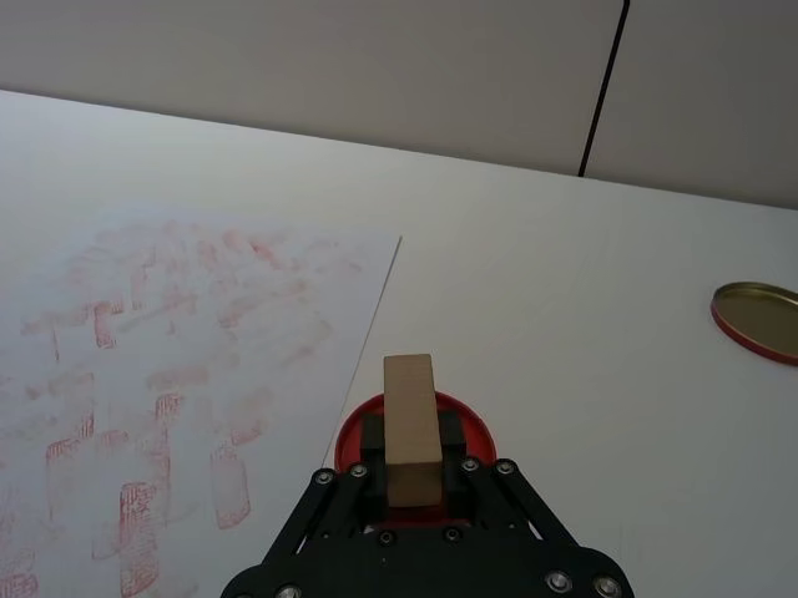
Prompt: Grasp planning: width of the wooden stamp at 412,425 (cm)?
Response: 1.8 centimeters

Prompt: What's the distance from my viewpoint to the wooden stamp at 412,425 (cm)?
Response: 16.2 centimeters

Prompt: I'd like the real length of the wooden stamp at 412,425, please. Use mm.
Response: 52 millimeters

